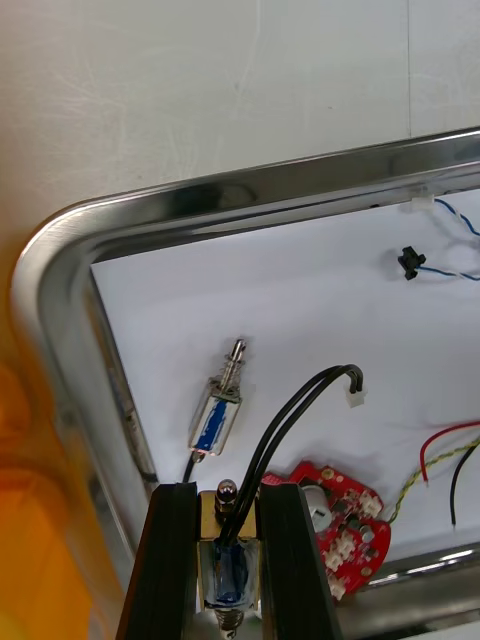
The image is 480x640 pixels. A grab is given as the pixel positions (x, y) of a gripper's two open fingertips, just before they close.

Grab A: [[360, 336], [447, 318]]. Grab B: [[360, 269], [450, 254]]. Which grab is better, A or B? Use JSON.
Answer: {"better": "B", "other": "misses"}

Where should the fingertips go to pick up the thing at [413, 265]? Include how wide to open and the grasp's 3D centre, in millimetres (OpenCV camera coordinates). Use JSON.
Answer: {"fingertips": [[374, 267], [437, 256]], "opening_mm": 29, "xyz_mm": [77, -21, 172]}

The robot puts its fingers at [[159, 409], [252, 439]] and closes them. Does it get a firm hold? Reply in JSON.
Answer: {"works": true}

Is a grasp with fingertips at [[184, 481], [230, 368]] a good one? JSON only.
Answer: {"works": false, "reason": "blocked"}

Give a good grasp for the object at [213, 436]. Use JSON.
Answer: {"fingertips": [[175, 415], [241, 429]]}

